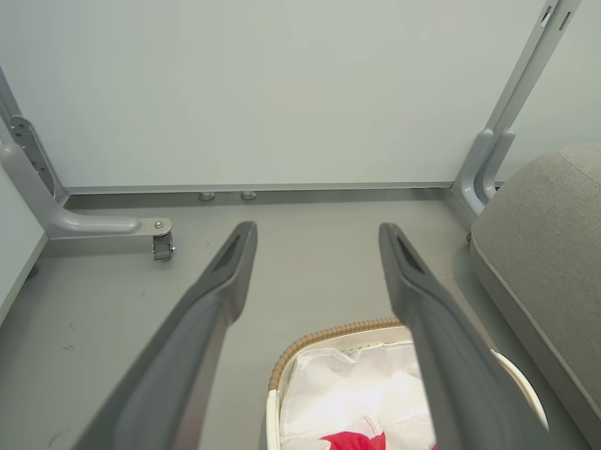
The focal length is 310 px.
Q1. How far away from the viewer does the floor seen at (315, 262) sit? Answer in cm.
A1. 66.6

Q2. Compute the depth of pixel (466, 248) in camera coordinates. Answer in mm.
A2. 740

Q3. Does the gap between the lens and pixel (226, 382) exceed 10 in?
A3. Yes.

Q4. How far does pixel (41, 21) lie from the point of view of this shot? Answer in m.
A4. 0.435

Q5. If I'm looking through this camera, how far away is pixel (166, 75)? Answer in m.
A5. 0.522

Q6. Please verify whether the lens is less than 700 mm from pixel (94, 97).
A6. Yes.

